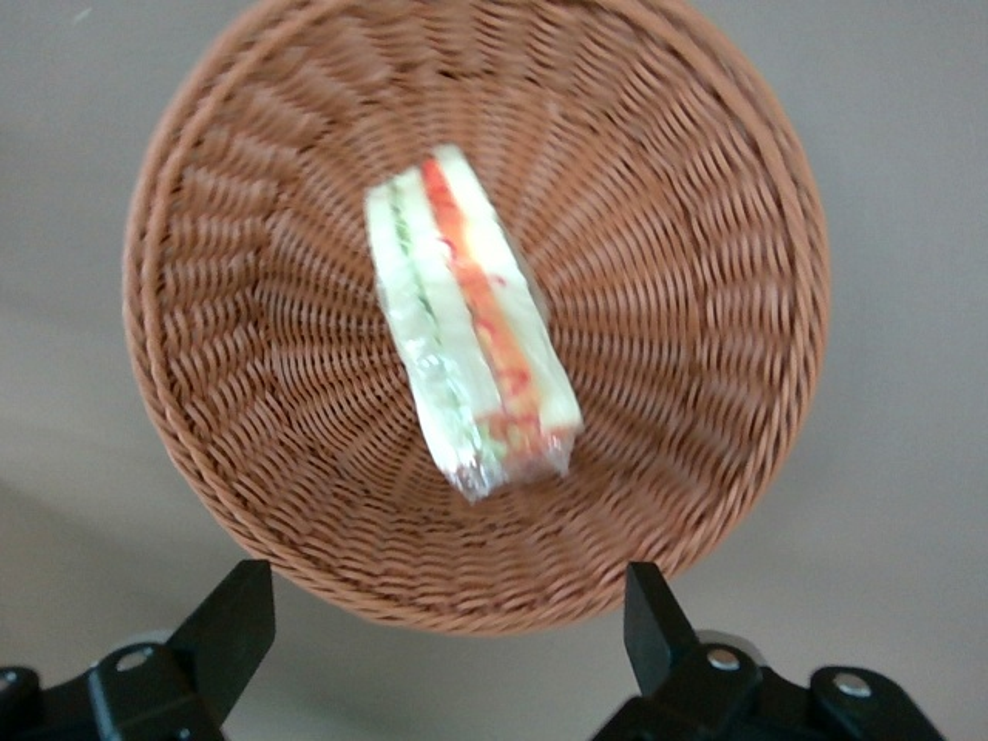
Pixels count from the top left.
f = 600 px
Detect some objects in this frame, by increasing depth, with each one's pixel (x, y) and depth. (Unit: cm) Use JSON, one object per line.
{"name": "wrapped sandwich", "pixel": [496, 403], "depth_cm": 18.2}
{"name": "brown wicker basket", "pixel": [664, 204], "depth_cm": 27.3}

